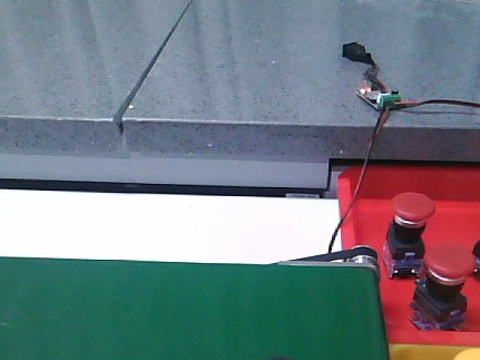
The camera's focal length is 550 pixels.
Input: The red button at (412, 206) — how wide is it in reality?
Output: It's about 3.5 centimetres across.
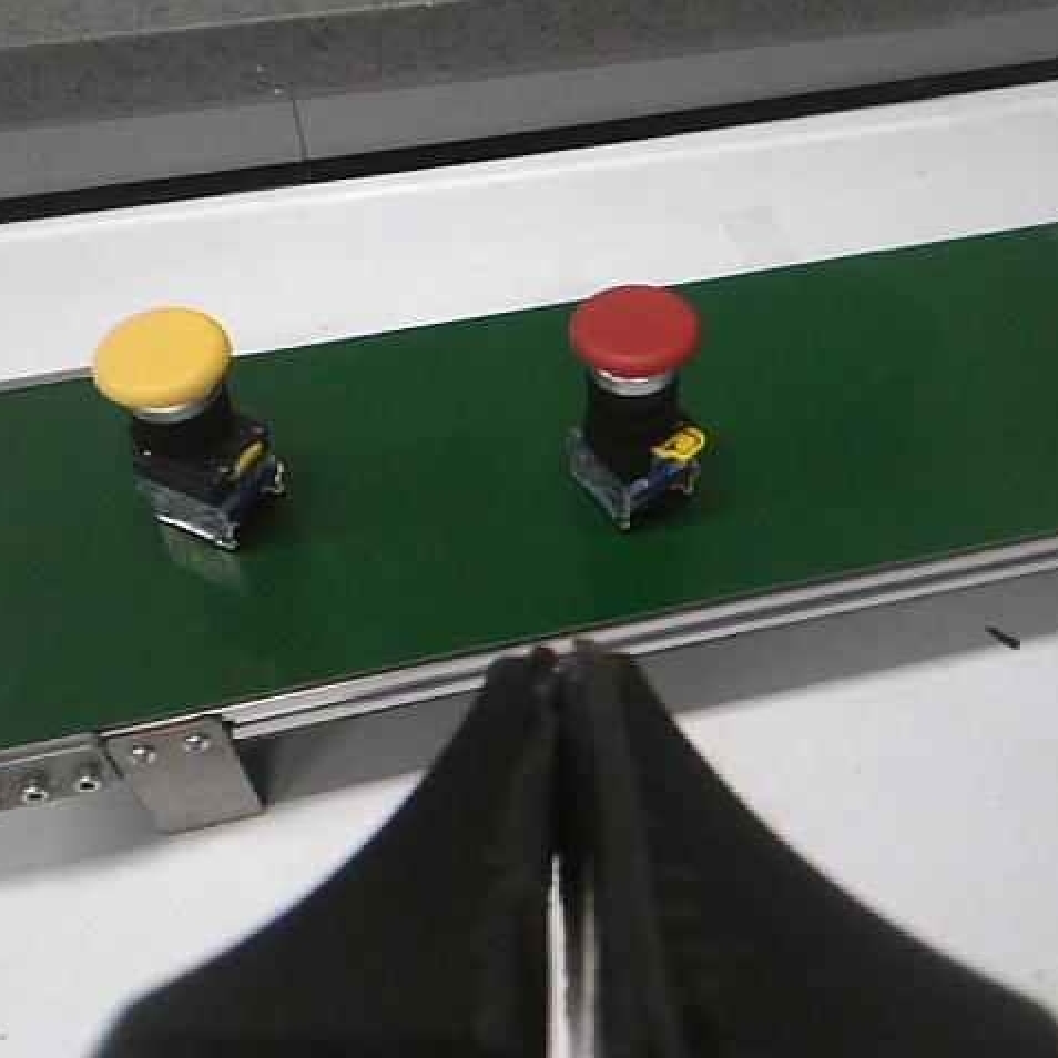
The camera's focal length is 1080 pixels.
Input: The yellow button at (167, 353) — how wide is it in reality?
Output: It's about 3.7 centimetres across.
